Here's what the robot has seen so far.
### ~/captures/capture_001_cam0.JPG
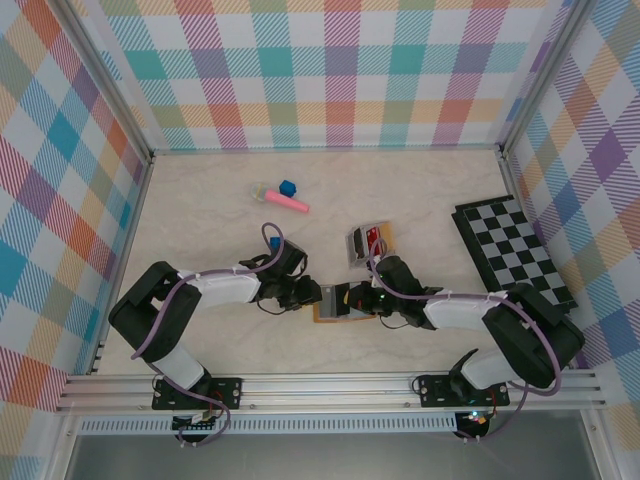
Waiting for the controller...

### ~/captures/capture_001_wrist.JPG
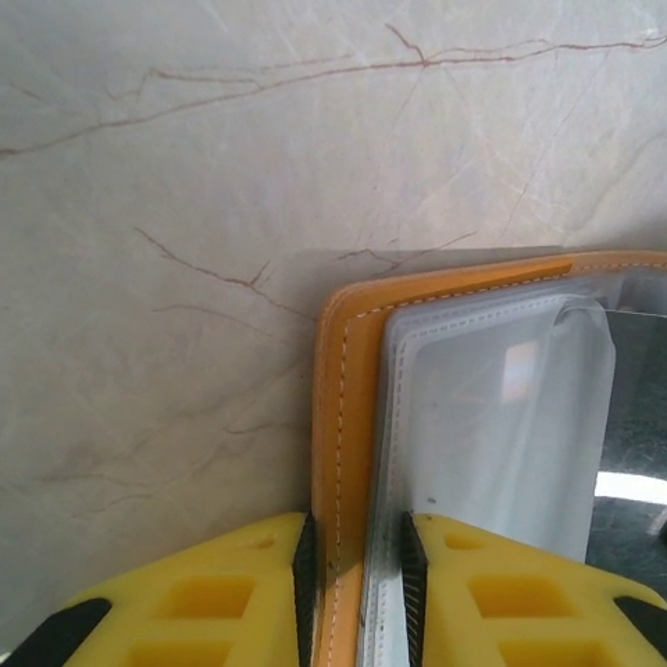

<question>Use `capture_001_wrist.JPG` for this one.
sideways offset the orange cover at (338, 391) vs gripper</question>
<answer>Something like 0.3 cm left.</answer>
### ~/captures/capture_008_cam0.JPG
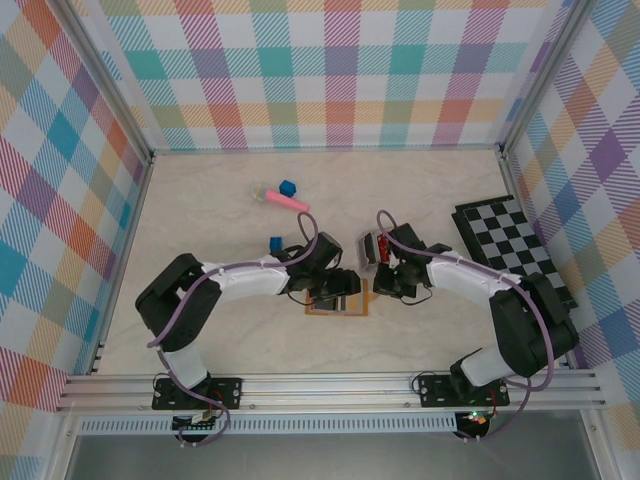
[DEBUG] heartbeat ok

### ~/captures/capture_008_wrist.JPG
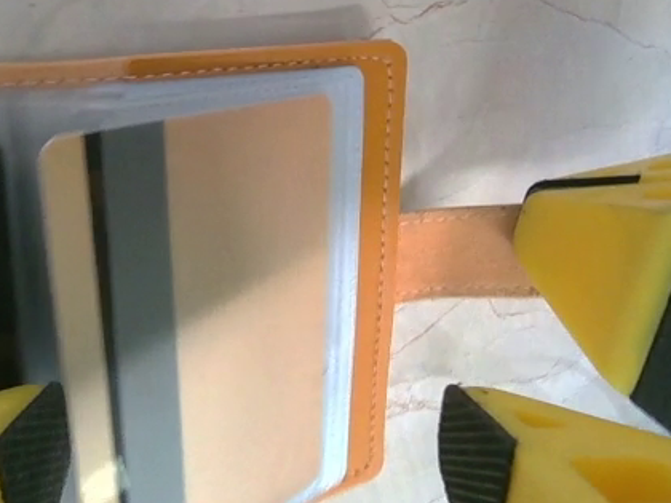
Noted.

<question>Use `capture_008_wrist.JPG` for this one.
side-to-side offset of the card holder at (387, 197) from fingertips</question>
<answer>2.8 cm right.</answer>
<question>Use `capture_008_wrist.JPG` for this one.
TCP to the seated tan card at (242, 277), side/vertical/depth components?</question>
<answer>Go 0.2 cm left, 1.0 cm up and 2.2 cm forward.</answer>
